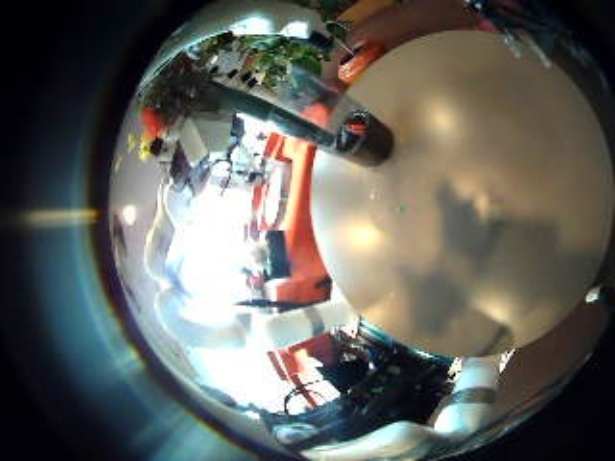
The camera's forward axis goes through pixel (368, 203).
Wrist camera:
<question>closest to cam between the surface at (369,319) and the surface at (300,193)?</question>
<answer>the surface at (369,319)</answer>
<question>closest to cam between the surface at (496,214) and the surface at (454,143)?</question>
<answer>the surface at (496,214)</answer>
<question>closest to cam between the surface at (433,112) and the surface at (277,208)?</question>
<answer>the surface at (433,112)</answer>
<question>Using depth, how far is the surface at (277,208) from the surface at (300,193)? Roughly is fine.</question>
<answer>about 1095 mm</answer>
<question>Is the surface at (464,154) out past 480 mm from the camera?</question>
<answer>no</answer>
